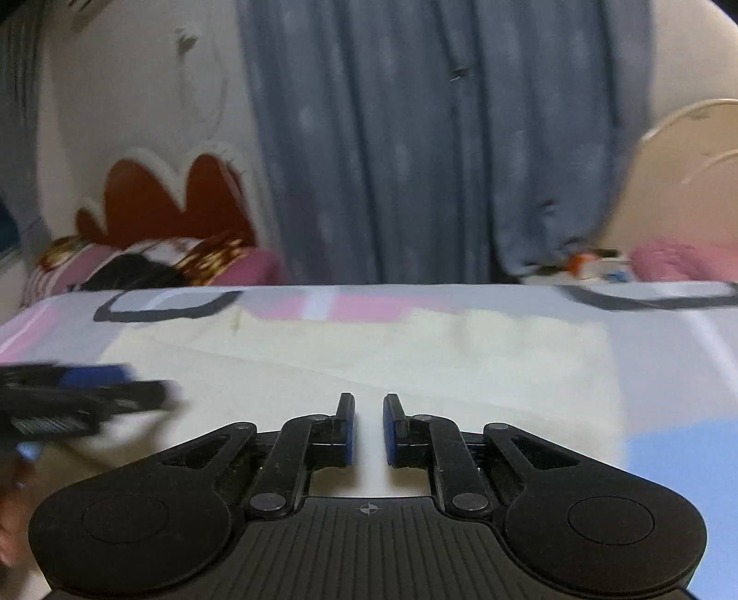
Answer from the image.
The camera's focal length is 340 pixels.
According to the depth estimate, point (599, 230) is 86.5 cm from the camera.
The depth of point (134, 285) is 81.7 cm.
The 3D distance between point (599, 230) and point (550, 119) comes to 36.7 cm.
